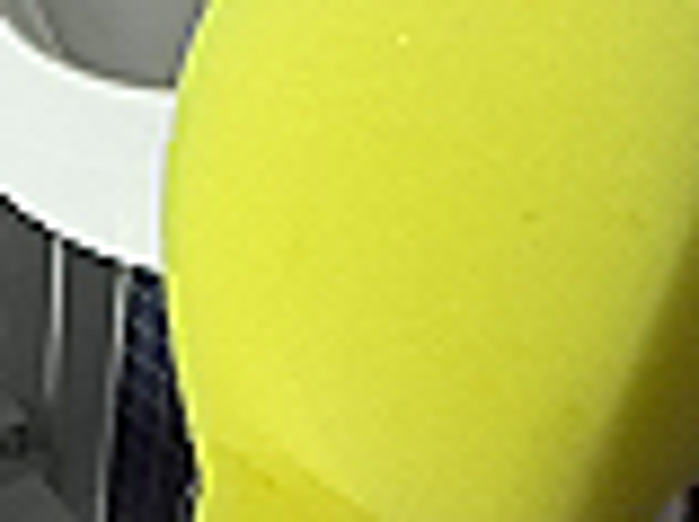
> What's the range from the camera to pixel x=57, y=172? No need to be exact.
37 cm
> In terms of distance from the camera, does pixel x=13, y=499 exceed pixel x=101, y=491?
no
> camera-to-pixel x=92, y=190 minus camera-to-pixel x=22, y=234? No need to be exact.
-60 cm
